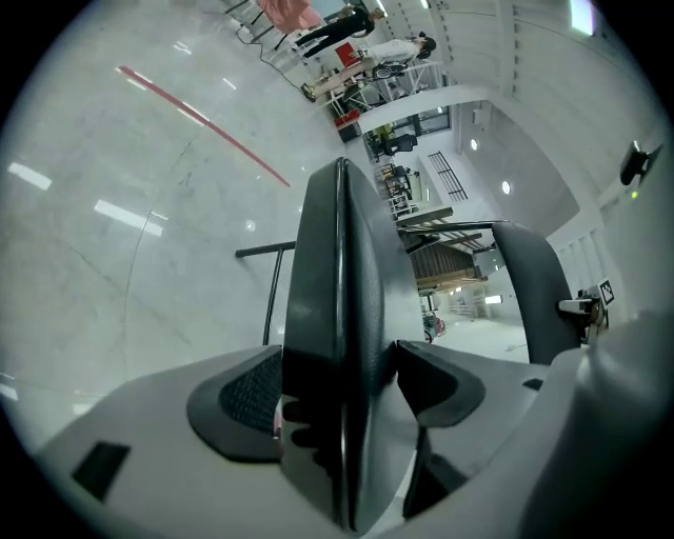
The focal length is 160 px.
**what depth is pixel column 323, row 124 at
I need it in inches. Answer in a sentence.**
Pixel column 323, row 124 sits 60.4 in from the camera.

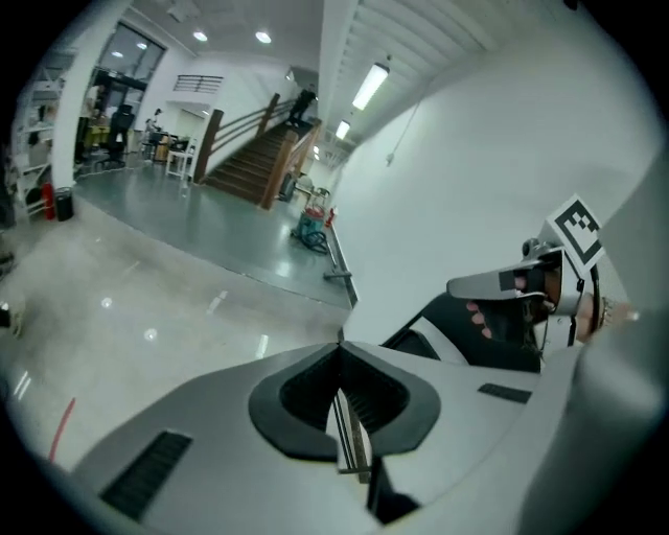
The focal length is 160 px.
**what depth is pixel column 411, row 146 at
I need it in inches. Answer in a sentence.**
Pixel column 411, row 146 sits 46.6 in from the camera.

